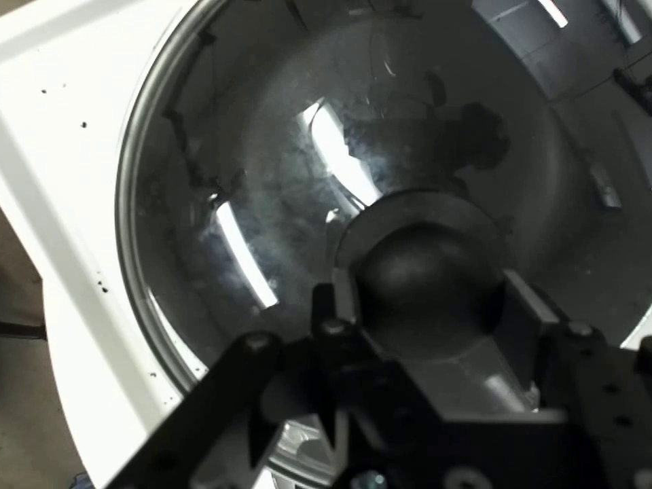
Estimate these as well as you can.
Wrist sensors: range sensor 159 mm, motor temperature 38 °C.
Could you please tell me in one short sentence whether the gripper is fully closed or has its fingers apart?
The gripper's fingers are apart, so it is not fully closed.
distance from camera to the dark knob @ (428, 289)? I need it in centimeters. A rough figure will do. Answer in JSON.
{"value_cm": 15}
Of pixel (477, 226) and pixel (98, 212), which lies nearer to the camera? Answer in JSON.
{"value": "pixel (477, 226)"}
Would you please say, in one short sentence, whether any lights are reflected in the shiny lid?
Yes, bright elongated lights are reflected in the lid.
Which is the far one, pixel (66, 375) or pixel (395, 346)? Answer in JSON.
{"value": "pixel (66, 375)"}
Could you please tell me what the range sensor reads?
159 mm
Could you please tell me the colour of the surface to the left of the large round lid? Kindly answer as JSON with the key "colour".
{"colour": "white"}
Between pixel (73, 138) and pixel (372, 376), which is at greater depth? Answer in JSON.
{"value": "pixel (73, 138)"}
